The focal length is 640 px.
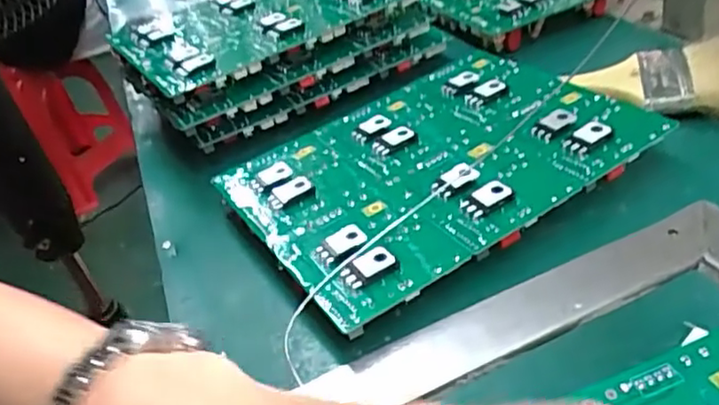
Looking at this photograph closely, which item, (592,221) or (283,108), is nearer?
(592,221)

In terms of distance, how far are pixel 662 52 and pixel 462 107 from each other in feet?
0.511

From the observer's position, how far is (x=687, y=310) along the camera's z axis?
10.88 inches

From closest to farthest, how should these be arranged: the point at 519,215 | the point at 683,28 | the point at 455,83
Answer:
the point at 519,215, the point at 455,83, the point at 683,28

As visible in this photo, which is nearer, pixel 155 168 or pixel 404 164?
pixel 404 164

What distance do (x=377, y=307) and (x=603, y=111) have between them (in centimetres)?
18.8

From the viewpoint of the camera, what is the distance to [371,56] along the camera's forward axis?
496mm

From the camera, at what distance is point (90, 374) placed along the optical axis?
205mm

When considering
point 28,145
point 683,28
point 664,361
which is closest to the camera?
point 664,361

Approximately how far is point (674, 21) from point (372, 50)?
0.753 feet

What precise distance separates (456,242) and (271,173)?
13.2cm

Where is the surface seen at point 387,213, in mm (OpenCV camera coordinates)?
(15, 6, 337)

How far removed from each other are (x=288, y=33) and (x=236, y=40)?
1.66 inches

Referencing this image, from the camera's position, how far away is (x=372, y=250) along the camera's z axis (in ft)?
0.993

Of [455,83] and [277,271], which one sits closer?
[277,271]

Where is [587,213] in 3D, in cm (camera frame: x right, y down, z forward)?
(12.0, 0.6, 33.4)

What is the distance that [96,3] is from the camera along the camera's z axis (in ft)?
5.074

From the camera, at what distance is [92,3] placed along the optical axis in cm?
155.7

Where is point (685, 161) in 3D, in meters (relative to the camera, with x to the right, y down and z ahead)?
(0.183, -0.023, 0.357)

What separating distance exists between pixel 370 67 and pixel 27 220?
559 mm

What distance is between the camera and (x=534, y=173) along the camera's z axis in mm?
340

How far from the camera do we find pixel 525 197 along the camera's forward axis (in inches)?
12.74

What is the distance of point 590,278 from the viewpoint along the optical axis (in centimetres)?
29.4
